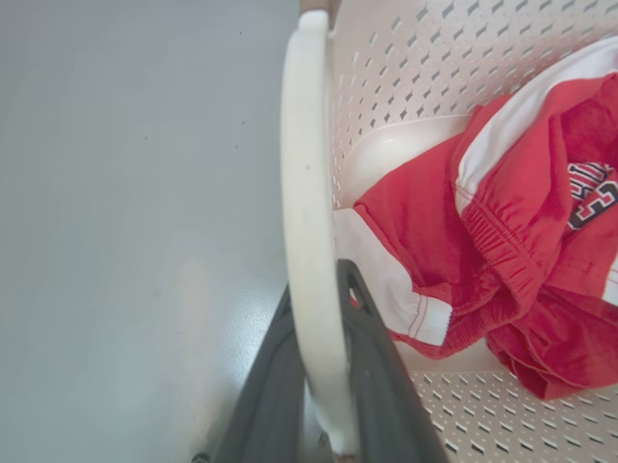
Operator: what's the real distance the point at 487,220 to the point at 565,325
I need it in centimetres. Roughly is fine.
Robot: 8 cm
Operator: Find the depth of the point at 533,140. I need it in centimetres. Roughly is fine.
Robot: 15 cm
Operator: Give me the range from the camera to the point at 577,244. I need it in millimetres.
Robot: 157 mm
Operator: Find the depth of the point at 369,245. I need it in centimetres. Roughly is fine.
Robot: 17 cm
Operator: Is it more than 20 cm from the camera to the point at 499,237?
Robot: nope
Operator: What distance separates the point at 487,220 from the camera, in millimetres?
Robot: 154 mm
